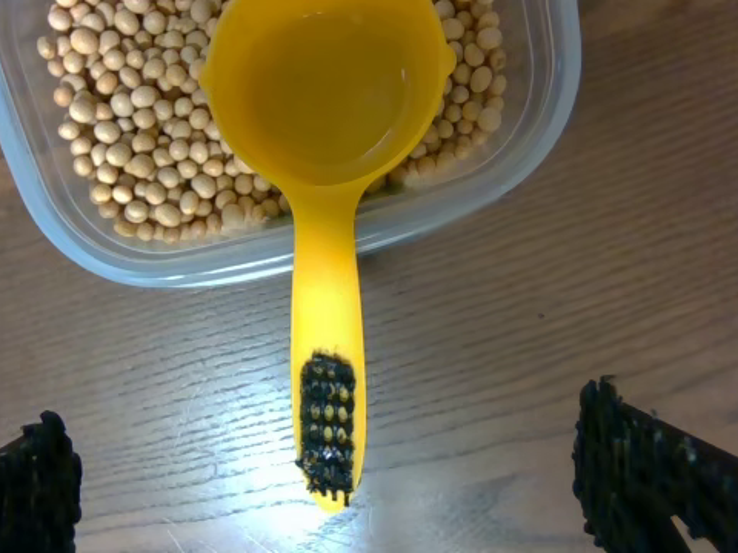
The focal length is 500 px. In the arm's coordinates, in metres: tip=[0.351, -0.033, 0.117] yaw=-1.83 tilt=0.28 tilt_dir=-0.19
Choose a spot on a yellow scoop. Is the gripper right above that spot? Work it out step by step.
Yellow scoop: pixel (326, 71)
Going straight down, the gripper lands at: (314, 371)
Gap right in the picture ~ 0.002 m
Gap up in the picture ~ 0.086 m
Picture right, in the arm's axes = (cos(yaw), sin(yaw)) = (cos(-1.83), sin(-1.83)) = (-0.256, -0.967)
Picture up, in the arm's axes = (-sin(yaw), cos(yaw)) = (0.967, -0.256)
Move = gap right * picture right + gap up * picture up = 0.002 * (-0.256, -0.967) + 0.086 * (0.967, -0.256) = (0.083, -0.024) m
Target = tip + move = (0.351, -0.033) + (0.083, -0.024) = (0.434, -0.057) m
Distance to move = sqrt(0.083**2 + (-0.024)**2) = 0.086 m
Lined up (within 0.02 m)? 0.086 >= 0.02, so no
